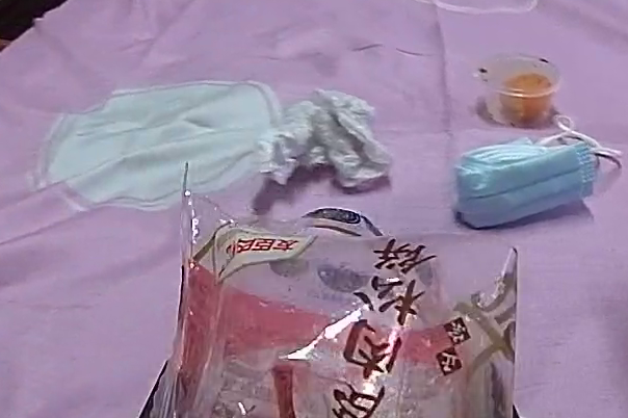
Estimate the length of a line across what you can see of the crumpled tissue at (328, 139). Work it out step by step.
Real size ≈ 5.7 cm
Endpoints: (272, 135), (381, 144)
Size in the image = √((381 - 272)² + (144 - 135)²) = 109 px
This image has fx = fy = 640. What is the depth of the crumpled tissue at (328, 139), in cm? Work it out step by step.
Depth = focal length × real size / size in the image = 640 × 5.7 / 109 = 33.5 cm
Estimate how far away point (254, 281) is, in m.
0.101
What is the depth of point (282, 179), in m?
0.325
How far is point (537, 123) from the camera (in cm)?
40.1
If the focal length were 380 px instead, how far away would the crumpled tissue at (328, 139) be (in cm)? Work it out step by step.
Depth = focal length × real size / size in the image = 380 × 5.7 / 109 = 19.9 cm
